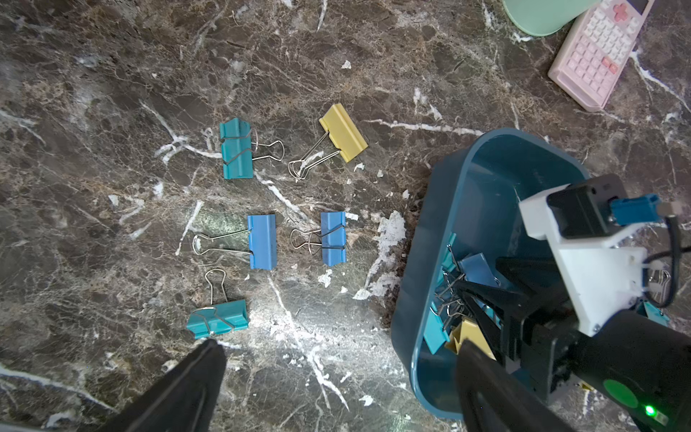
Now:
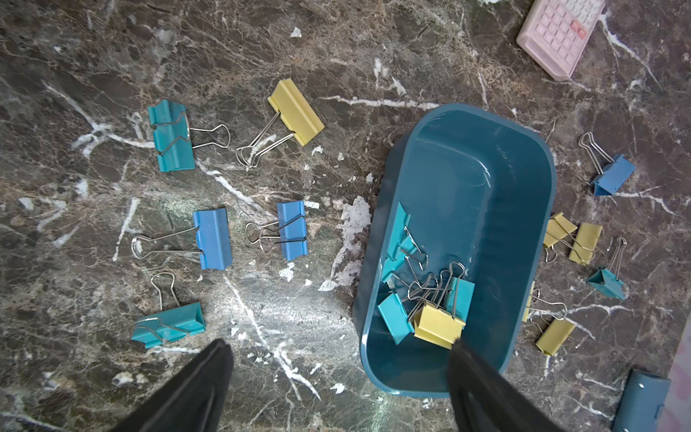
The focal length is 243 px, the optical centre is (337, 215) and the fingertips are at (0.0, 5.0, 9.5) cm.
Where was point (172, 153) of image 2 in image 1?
[238, 163]
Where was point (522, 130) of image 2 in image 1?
[565, 157]
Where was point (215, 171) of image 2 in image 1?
[269, 180]
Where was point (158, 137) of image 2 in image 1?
[225, 149]
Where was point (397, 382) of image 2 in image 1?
[442, 403]
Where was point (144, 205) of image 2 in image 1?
[207, 207]
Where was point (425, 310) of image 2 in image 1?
[464, 326]
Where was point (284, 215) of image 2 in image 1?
[328, 223]
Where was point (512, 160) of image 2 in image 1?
[547, 184]
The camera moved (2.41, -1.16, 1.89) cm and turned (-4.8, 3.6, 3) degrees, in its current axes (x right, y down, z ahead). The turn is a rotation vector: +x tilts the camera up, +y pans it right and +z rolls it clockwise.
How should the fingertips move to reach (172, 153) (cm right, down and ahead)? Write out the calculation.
In image 1: (238, 163)
Lens distortion: small
Without the rotation = (238, 163) rotated by (4.8, -3.6, -3) degrees = (214, 145)
Shift in x = 214 − 172 = 42 px
Pixels from centre = 214 − 337 = -123 px
Depth = (focal length × move right − pixels from centre × move ahead) ÷ shift = (243 × 2.41 − (-123) × 1.89) ÷ 42 = (585.63 − (-232.47)) ÷ 42 = 818.1 ÷ 42 = 19.5 cm
Right of the camera ≈ -13.2 cm
Down from the camera ≈ -4.7 cm
Offset = (right, down, depth) − fingertips = (-13.2, -4.7, 19.5) − (0.0, 5.0, 9.5) = (-13.2, -9.7, 10.0) cm
If I closed now, would that point be between the fingertips? no
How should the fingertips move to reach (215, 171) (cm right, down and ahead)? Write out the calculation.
In image 1: (269, 180)
Lens distortion: small
Without the rotation = (269, 180) rotated by (4.8, -3.6, -3) degrees = (249, 162)
Shift in x = 249 − 215 = 34 px
Pixels from centre = 249 − 337 = -88 px
Depth = (focal length × move right − pixels from centre × move ahead) ÷ shift = (243 × 2.41 − (-88) × 1.89) ÷ 34 = (585.63 − (-166.32)) ÷ 34 = 751.95 ÷ 34 = 22.1 cm
Right of the camera ≈ -11.1 cm
Down from the camera ≈ -3.8 cm
Offset = (right, down, depth) − fingertips = (-11.1, -3.8, 22.1) − (0.0, 5.0, 9.5) = (-11.1, -8.8, 12.6) cm
If I closed now, would that point be between the fingertips? no
